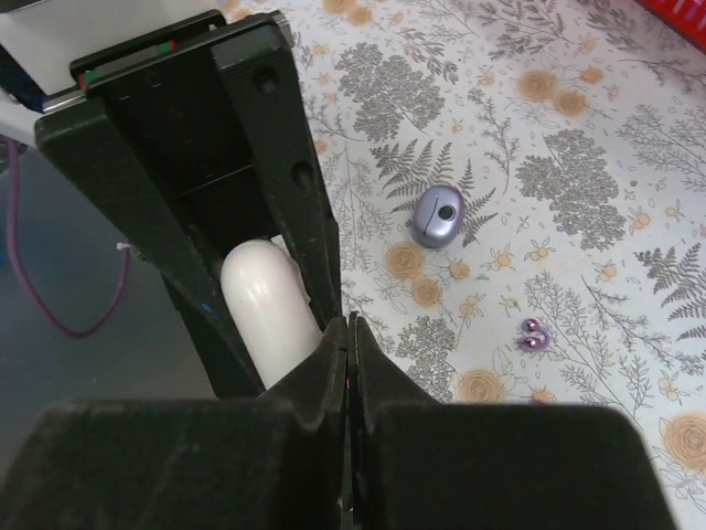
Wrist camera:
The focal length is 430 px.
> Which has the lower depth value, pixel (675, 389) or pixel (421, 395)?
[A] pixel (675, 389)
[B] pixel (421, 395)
B
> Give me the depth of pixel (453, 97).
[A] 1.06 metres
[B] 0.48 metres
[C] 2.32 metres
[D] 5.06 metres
B
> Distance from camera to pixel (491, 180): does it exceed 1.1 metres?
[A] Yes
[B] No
B
